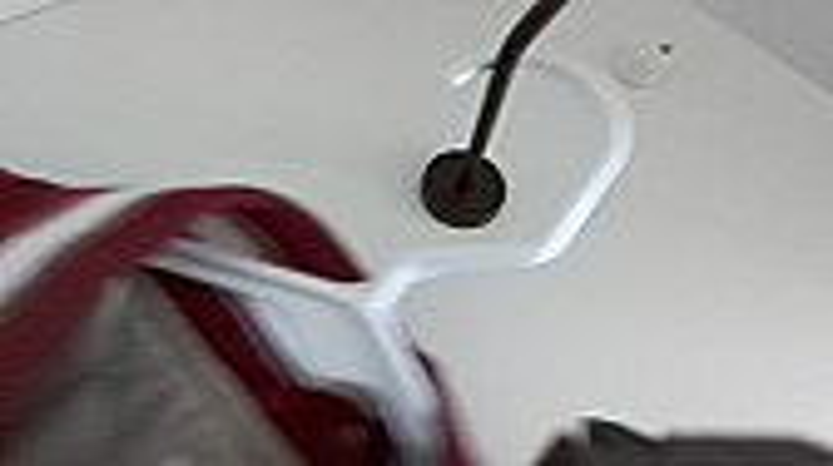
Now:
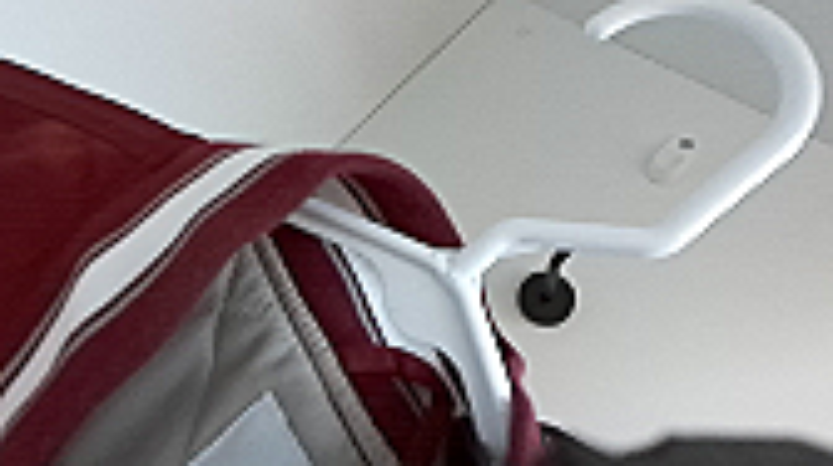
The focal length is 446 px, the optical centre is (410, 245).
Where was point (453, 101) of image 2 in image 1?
out of view
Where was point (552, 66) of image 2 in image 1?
out of view
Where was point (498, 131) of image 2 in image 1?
out of view
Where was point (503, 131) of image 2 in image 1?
out of view
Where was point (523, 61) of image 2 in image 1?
out of view
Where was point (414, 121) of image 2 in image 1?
out of view
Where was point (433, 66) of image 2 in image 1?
out of view
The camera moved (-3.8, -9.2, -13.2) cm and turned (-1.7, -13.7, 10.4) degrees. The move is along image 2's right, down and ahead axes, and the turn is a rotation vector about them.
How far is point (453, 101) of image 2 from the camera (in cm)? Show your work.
In image 1: out of view, so can't triangulate
Estimated depth ≈ 44.9 cm
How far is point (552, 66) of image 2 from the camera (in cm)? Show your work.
In image 1: out of view, so can't triangulate
Estimated depth ≈ 44.1 cm
